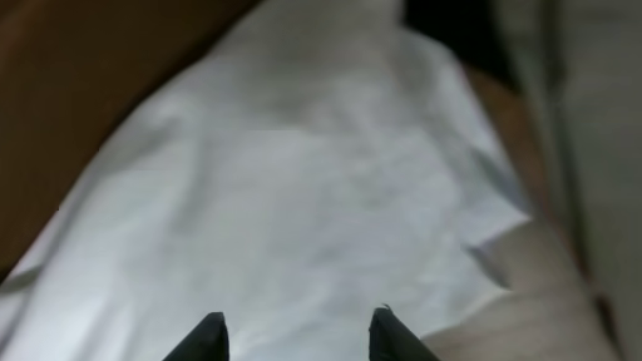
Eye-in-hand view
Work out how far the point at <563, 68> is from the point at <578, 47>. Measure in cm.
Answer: 0.9 cm
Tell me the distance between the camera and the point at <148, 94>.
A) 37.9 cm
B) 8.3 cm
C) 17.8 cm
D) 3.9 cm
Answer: C) 17.8 cm
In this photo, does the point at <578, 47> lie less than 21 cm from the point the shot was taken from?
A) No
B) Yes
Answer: B) Yes
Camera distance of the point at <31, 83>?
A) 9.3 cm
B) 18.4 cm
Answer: B) 18.4 cm
